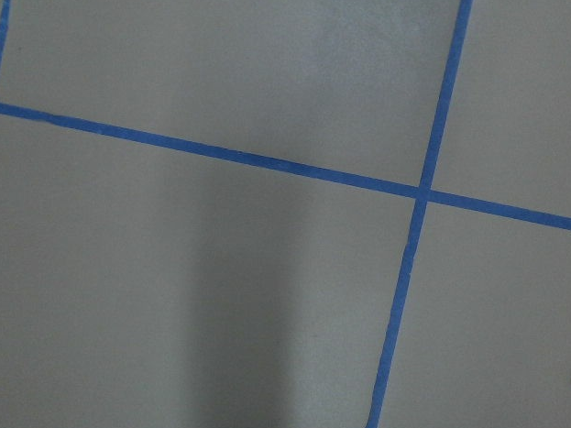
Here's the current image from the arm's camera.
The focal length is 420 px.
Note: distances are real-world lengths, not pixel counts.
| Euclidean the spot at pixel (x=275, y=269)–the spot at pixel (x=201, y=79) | 7in |
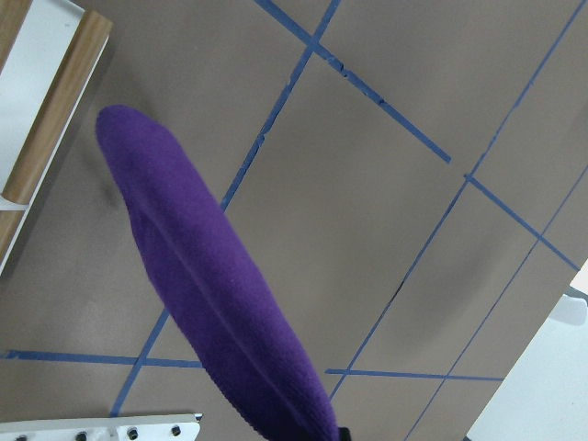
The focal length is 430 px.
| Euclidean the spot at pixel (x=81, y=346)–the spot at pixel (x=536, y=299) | 45in |
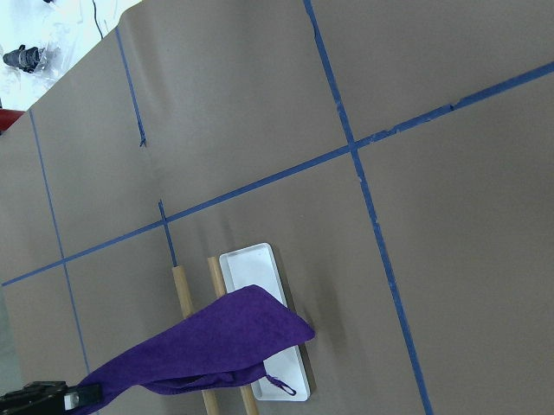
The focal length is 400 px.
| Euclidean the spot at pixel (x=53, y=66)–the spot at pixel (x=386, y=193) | 41in |
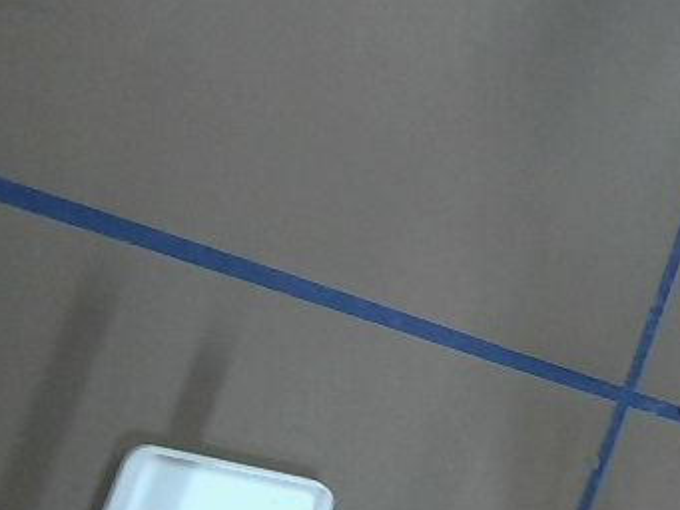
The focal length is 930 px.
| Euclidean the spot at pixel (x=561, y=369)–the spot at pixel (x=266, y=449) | 7in |
